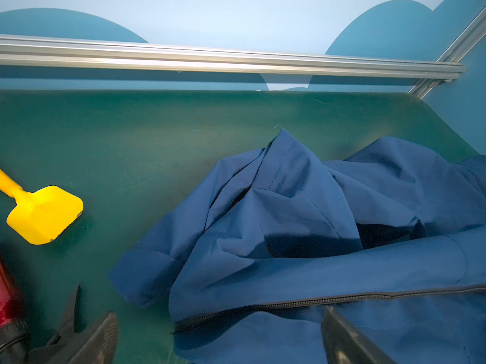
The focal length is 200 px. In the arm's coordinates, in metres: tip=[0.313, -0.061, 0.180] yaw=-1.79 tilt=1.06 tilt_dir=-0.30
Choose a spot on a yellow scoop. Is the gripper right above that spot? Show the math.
Yellow scoop: pixel (40, 214)
Where the gripper would land: (194, 336)
Error right in the image ≈ -0.201 m
Error up in the image ≈ 0.123 m
Image right, in the arm's axes = (cos(yaw), sin(yaw)) = (cos(-1.79), sin(-1.79)) = (-0.217, -0.976)
Image up, in the arm's axes = (-sin(yaw), cos(yaw)) = (0.976, -0.217)
Move = error right × image right + error up × image up = -0.201 × (-0.217, -0.976) + 0.123 × (0.976, -0.217) = (0.164, 0.169) m
Target = tip + move = (0.313, -0.061) + (0.164, 0.169) = (0.477, 0.108) m
Length of the move = √(0.164² + 0.169²) = 0.235 m
Lined up (within 0.02 m)? 0.235 ≥ 0.02, so no
